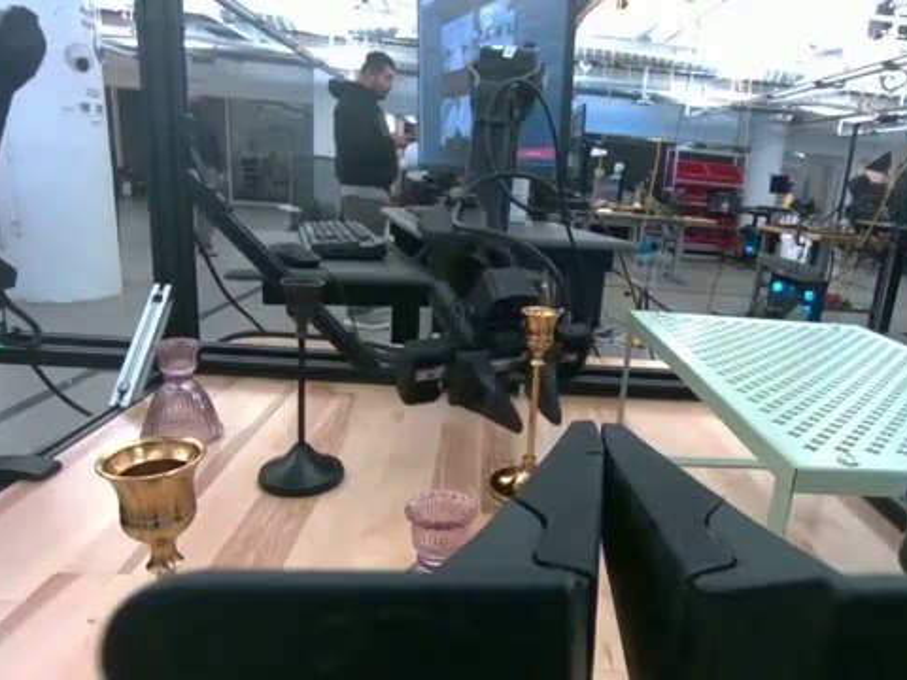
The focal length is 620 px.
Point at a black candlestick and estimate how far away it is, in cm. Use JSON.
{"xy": [303, 473], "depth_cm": 50.3}
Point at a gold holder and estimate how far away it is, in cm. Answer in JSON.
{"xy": [148, 471], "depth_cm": 22.1}
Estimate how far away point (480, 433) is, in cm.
64.3
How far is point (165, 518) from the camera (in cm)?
21.5
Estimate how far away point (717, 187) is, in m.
4.46
